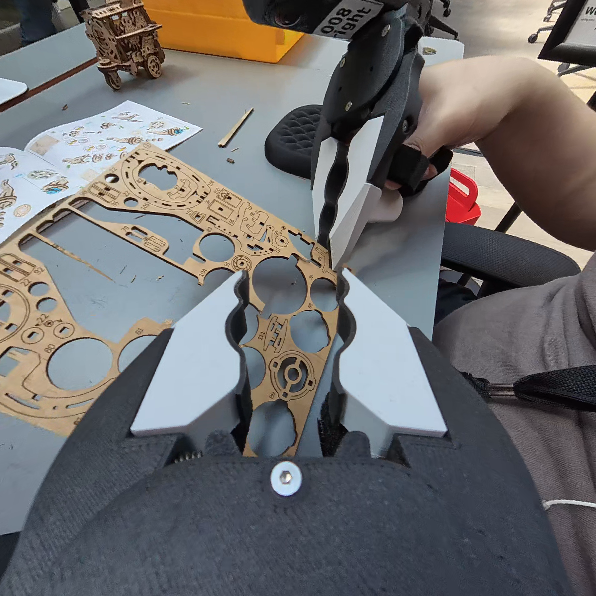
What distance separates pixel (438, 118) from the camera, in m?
In this image, the depth of pixel (438, 118) is roughly 0.182 metres.
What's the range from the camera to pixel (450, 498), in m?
The distance between the lens and pixel (450, 498) is 0.048 metres.
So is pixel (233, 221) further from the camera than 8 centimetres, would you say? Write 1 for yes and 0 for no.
1
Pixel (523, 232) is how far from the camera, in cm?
Relative to the camera, pixel (523, 232) sits at a depth of 125.2 centimetres.
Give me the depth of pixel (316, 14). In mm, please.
Looking through the camera, pixel (316, 14) is about 156 millimetres away.
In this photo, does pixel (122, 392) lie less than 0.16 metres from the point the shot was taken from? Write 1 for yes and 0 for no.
1
